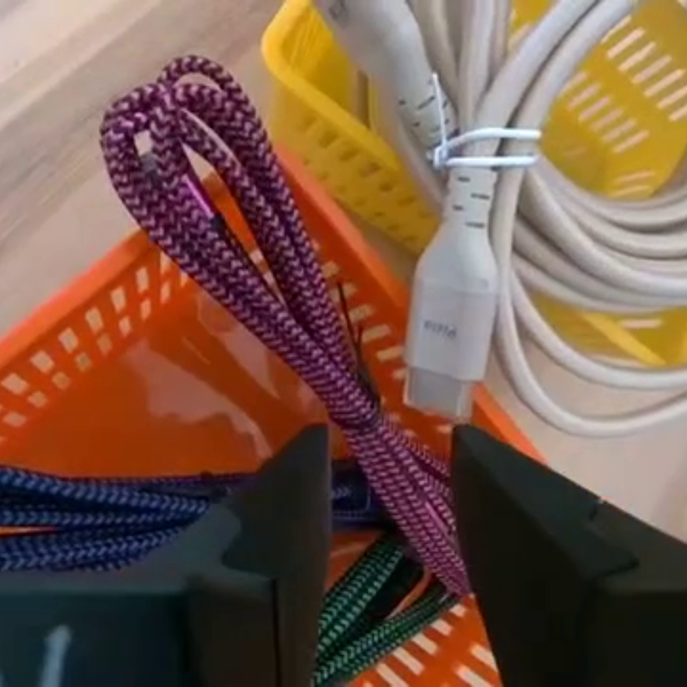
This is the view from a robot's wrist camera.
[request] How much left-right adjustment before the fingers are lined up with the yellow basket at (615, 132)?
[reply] Best guess: 9.7 centimeters right.
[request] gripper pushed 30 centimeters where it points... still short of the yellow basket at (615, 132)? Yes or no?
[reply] No
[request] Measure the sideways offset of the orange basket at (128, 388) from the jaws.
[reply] Roughly 7.0 centimeters left for the orange basket at (128, 388).
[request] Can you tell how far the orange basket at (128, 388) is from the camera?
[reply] The orange basket at (128, 388) sits about 17.5 centimeters away.
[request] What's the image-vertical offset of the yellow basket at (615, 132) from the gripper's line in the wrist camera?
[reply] 5.3 centimeters up relative to the gripper axis.
